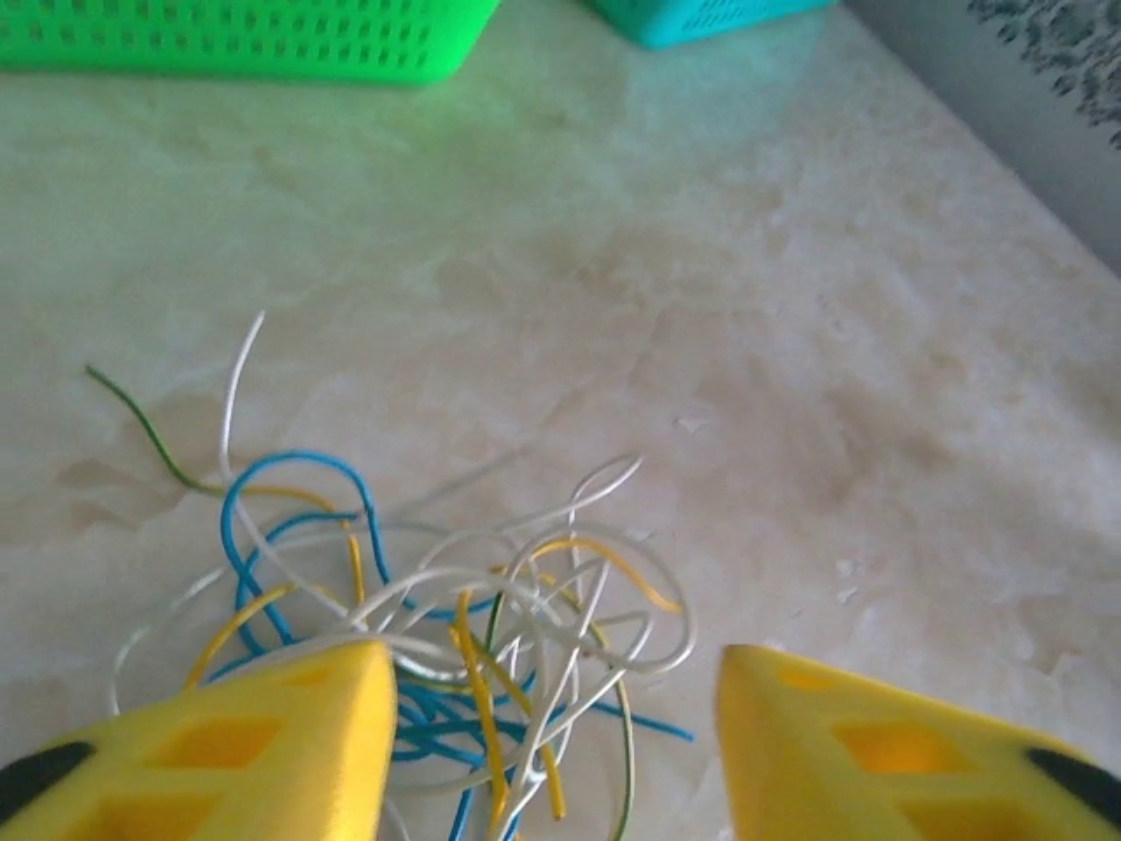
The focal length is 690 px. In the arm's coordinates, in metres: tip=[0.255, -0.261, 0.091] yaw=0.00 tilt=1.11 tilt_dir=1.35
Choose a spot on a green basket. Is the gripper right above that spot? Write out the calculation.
Green basket: at (282, 39)
Going straight down, the gripper lands at: (409, 760)
Error right in the picture ≈ -0.075 m
Error up in the picture ≈ 0.200 m
Picture right, in the arm's axes = (cos(yaw), sin(yaw)) = (cos(0.00), sin(0.00)) = (1.000, 0.000)
Picture up, in the arm's axes = (-sin(yaw), cos(yaw)) = (0.000, 1.000)
Move = error right × picture right + error up × picture up = -0.075 × (1.000, 0.000) + 0.200 × (0.000, 1.000) = (-0.075, 0.200) m
Target = tip + move = (0.255, -0.261) + (-0.075, 0.200) = (0.180, -0.061) m
Distance to move = √((-0.075)² + 0.200²) = 0.214 m
Lined up (within 0.02 m)? 0.214 ≥ 0.02, so no
